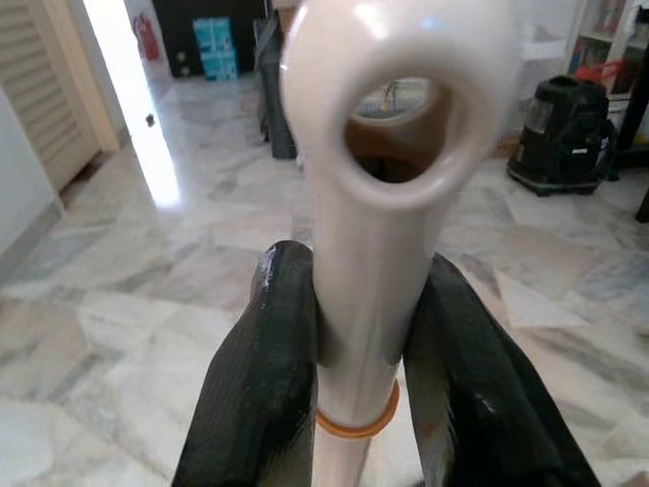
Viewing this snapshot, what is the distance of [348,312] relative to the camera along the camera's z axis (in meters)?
0.07

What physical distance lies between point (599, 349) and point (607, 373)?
0.234 feet

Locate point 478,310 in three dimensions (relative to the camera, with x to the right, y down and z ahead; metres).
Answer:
(0.026, 0.012, 0.072)

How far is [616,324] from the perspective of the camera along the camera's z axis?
1069 mm

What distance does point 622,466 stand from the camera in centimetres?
80.3

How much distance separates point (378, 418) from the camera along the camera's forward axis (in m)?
0.11

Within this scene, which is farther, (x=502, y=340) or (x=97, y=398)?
(x=97, y=398)

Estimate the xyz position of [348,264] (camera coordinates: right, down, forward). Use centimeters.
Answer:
(0.3, 0.3, 6.8)

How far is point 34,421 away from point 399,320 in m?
1.15

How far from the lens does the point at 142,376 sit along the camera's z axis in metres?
1.00

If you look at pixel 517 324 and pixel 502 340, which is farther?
pixel 517 324

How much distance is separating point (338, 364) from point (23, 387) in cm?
121.9

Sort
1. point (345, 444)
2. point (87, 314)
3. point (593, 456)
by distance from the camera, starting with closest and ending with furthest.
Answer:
point (345, 444)
point (593, 456)
point (87, 314)

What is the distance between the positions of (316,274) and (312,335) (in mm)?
12

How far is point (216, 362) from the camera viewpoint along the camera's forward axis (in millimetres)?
67

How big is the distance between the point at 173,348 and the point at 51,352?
0.33 metres

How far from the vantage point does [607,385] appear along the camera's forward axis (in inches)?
36.56

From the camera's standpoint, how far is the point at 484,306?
7.4 centimetres

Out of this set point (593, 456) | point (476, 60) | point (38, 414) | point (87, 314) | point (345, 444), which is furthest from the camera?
point (87, 314)

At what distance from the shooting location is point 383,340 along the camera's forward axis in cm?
8.1

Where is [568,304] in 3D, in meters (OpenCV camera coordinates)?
(0.655, 0.169, 1.131)

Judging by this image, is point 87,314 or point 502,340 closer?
point 502,340
